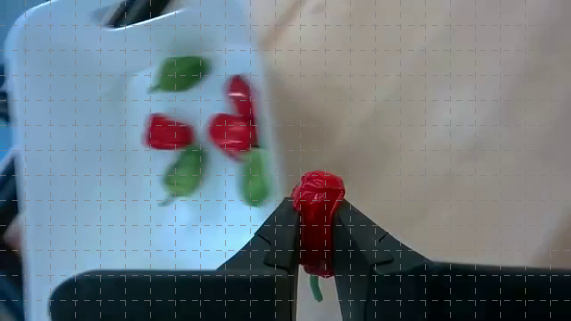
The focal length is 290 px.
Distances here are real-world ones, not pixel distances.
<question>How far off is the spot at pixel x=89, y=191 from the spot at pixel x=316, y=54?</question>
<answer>approx. 18.1 cm</answer>
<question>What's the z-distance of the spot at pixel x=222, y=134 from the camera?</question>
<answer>approx. 19.0 cm</answer>
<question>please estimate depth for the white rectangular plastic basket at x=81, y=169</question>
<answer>approx. 18.2 cm</answer>
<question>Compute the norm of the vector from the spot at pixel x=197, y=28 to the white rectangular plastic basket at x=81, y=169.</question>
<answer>approx. 12.0 cm</answer>
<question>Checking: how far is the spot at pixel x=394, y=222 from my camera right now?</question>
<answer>approx. 19.5 cm</answer>
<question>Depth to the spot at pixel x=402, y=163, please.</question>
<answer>approx. 19.7 cm</answer>
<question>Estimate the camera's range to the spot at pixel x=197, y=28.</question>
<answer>approx. 19.8 cm</answer>
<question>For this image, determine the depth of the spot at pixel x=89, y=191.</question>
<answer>approx. 18.5 cm</answer>
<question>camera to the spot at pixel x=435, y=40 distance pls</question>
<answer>approx. 19.9 cm</answer>
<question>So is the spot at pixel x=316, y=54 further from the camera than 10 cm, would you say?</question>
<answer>yes</answer>
